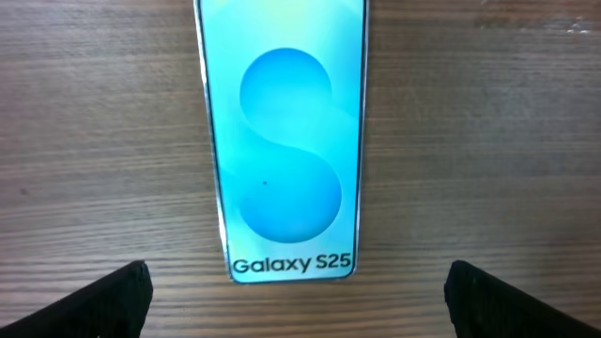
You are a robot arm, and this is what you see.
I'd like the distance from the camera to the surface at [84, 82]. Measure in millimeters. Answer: It's about 132 mm away.
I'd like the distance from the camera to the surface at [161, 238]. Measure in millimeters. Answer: It's about 159 mm away.
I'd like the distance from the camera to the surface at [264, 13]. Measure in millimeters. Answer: It's about 124 mm away.
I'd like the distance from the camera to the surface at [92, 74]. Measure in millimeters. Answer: It's about 131 mm away.
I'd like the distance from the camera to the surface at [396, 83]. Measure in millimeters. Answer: It's about 145 mm away.
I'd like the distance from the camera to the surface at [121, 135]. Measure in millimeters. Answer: It's about 140 mm away.
